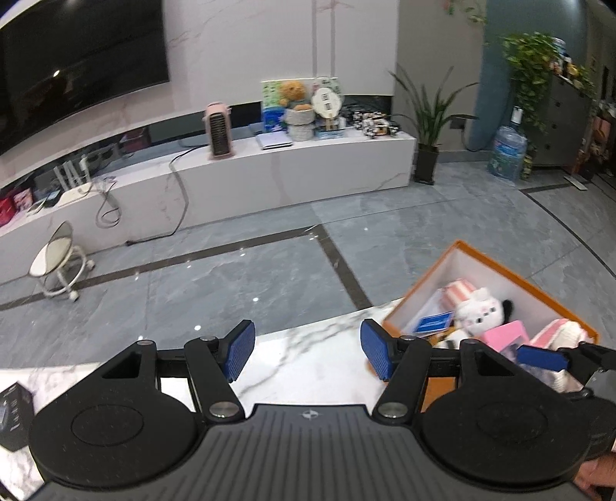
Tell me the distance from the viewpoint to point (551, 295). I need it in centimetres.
Approximately 95 centimetres.
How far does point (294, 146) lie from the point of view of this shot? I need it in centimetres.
Approximately 127 centimetres.
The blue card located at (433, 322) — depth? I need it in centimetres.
Approximately 38 centimetres.
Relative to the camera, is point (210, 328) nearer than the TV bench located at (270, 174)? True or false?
True.
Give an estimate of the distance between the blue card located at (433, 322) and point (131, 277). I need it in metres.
Approximately 1.18 metres.
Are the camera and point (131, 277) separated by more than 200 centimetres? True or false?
False.
